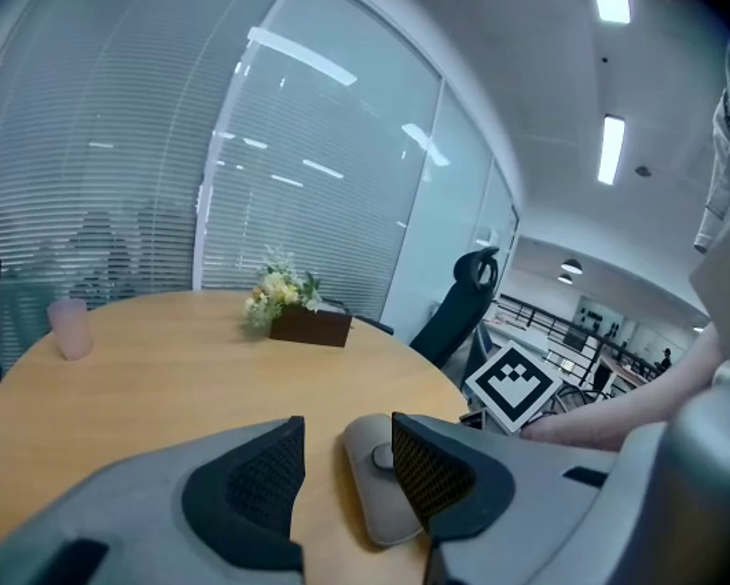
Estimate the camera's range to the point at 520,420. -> 0.132 m
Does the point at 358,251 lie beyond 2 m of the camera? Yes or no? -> No
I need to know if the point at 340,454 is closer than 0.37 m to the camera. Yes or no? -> Yes
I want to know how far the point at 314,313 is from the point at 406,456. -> 0.430 m
